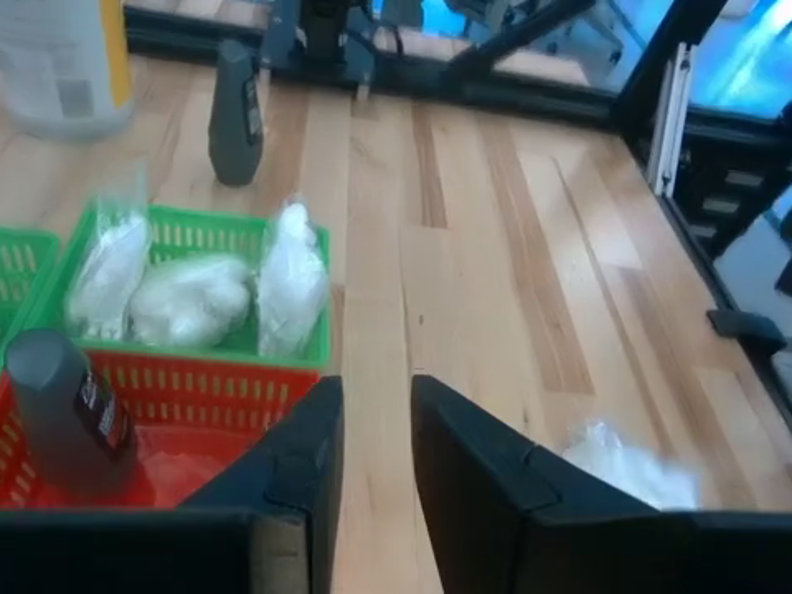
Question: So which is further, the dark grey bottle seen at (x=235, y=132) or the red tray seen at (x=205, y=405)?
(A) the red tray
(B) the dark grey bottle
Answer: B

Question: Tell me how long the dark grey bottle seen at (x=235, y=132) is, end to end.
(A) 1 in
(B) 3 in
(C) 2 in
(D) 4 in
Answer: D

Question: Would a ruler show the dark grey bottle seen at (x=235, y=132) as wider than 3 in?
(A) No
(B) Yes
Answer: A

